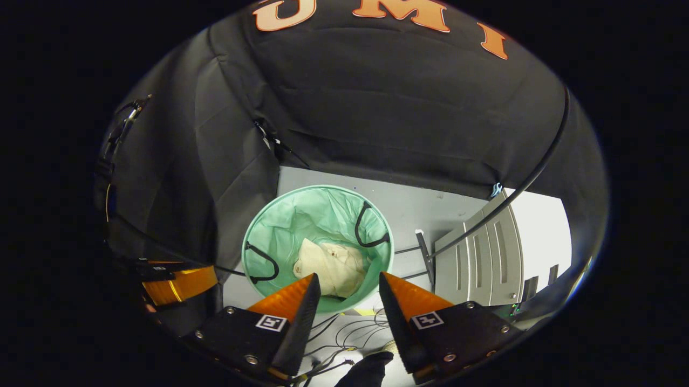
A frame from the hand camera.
**Question:** How much distance separates the camera from the spot at pixel (451, 112), in centimetres?
**Answer:** 57.2cm

**Question:** Give me the range from the camera to the spot at pixel (258, 252). Measure in centimetres.
**Answer:** 40.3cm

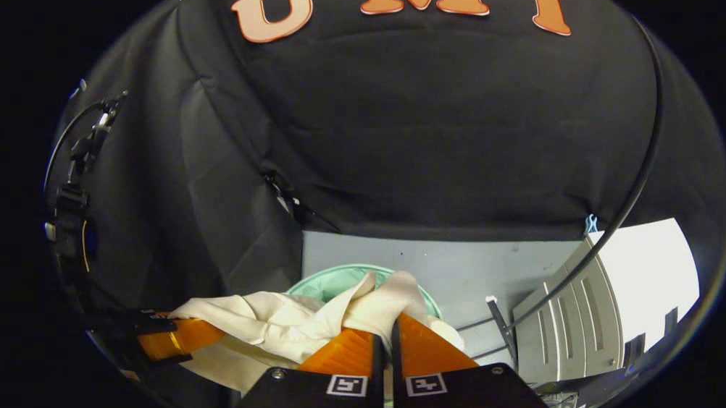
**Question:** How much distance separates the camera from the spot at pixel (516, 72), in centimetres?
**Answer:** 46.5cm

**Question:** Give me the range from the camera to the spot at pixel (312, 361). Measure in centimetres.
**Answer:** 8.0cm

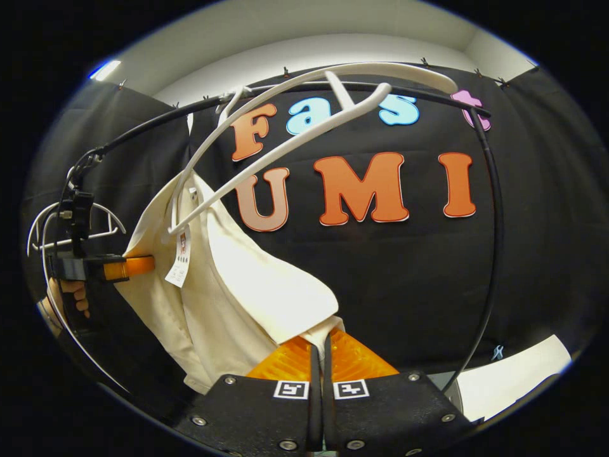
**Question:** How much distance separates the camera from the spot at pixel (422, 99), in centimetres?
**Answer:** 64.4cm

**Question:** Give me the range from the camera to the spot at pixel (441, 347). Measure in centimetres.
**Answer:** 72.7cm

